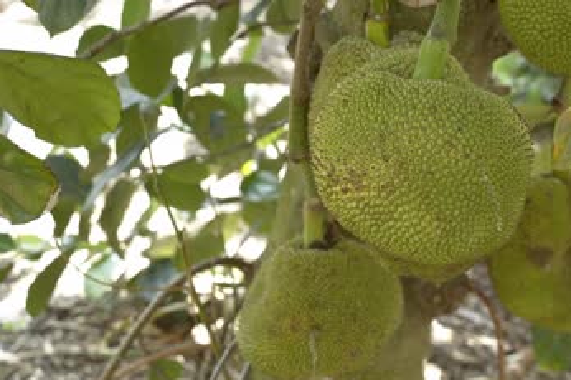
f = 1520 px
Question: How broad is the large green jackfruit located at (421,162)? Use a full sentence.
Answer: The estimated width of the large green jackfruit located at (421,162) is 0.7 ft.

Question: Which is further into the scene, the large green jackfruit located at (421,162) or the jackfruit stem located at (314,223)? Use a full sentence.
Answer: In this photo, of the large green jackfruit located at (421,162) and the jackfruit stem located at (314,223), the more distant one is the jackfruit stem.

